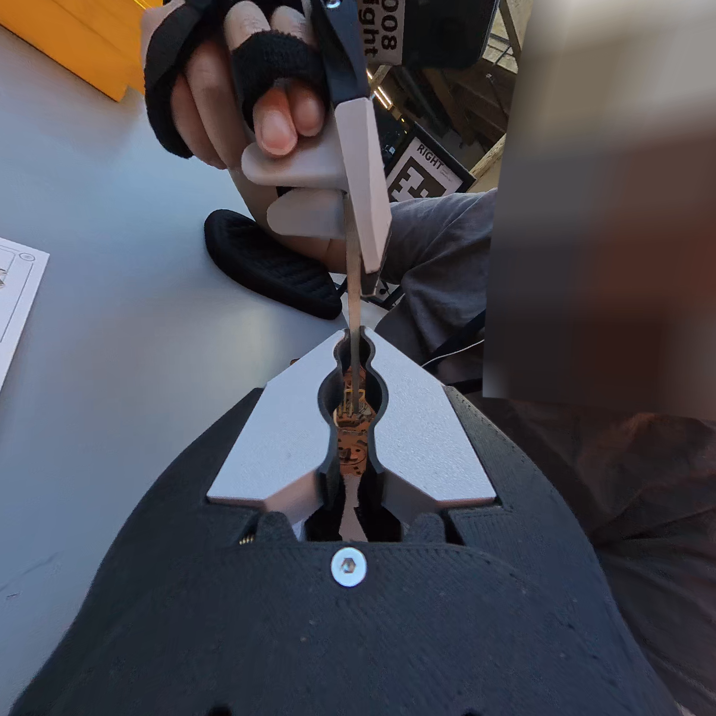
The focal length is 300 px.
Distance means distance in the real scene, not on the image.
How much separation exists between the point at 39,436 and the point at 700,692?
408 millimetres

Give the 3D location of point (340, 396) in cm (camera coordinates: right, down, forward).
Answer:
(-0.6, 1.4, 10.9)

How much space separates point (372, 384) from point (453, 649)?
6.9 centimetres

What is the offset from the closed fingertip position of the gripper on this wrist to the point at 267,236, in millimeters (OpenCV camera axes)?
(-113, -137, 224)

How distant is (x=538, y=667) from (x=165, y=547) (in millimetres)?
63

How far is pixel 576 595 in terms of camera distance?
50mm

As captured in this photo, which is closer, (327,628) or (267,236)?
(327,628)

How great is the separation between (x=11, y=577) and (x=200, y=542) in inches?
4.60

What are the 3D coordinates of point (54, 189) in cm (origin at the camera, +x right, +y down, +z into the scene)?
(-22.6, -12.6, 22.4)

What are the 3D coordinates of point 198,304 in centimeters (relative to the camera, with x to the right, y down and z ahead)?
(-13.5, -4.5, 25.5)

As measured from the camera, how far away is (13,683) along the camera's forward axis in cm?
9.7

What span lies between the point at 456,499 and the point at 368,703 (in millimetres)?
35

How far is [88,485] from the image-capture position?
138 mm

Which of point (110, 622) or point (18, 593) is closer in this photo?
point (110, 622)

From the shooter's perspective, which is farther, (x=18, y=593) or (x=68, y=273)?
(x=68, y=273)

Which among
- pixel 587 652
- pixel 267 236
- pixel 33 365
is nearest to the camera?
pixel 587 652

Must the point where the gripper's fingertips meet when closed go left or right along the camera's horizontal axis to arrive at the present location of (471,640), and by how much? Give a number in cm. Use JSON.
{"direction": "right", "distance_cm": 1.7}

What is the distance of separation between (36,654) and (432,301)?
398 millimetres

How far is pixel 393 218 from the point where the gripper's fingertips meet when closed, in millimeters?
351

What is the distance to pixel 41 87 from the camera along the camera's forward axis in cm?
28.5

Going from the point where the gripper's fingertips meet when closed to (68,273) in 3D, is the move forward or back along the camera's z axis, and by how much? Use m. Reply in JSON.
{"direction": "forward", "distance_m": 0.040}

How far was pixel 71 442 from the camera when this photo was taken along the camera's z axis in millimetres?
143

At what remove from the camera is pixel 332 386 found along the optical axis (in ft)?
0.332

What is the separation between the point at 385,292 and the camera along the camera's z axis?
314.6cm

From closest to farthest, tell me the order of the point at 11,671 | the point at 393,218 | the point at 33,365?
the point at 11,671 < the point at 33,365 < the point at 393,218

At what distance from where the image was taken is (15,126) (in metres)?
0.235

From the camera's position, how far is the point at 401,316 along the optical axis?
1.432 ft
